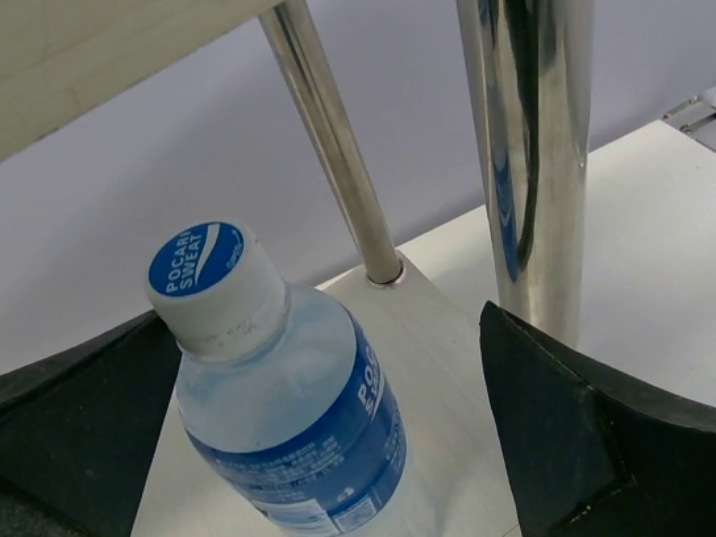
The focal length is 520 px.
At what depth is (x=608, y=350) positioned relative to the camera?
14.21 inches

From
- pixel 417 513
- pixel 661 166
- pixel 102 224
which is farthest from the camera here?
pixel 661 166

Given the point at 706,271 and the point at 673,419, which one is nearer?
the point at 673,419

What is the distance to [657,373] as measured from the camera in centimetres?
34.2

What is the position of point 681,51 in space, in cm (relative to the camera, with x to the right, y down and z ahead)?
(28.9, -19.4, 45.7)

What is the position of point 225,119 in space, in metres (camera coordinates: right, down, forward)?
(-0.091, -0.103, 0.349)

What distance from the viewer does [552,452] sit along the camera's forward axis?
0.316ft

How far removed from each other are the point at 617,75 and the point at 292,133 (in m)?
0.30

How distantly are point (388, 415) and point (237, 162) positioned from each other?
0.26 m

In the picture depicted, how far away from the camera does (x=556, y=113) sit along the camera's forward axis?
0.10m

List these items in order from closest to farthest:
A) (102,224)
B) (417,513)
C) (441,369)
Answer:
(417,513)
(441,369)
(102,224)

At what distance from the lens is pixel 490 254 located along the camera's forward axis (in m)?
0.44

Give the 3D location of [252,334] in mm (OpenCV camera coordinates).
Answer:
(-26, 17, 129)

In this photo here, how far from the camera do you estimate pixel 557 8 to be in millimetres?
85

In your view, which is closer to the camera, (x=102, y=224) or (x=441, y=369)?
(x=441, y=369)

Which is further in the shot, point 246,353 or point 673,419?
point 246,353

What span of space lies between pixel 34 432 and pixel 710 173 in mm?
503

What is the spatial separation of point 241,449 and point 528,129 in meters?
0.10

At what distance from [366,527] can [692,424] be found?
145mm

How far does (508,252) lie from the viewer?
134 millimetres

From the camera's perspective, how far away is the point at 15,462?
0.08 metres

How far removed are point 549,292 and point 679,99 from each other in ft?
1.56

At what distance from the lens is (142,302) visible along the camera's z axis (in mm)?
426
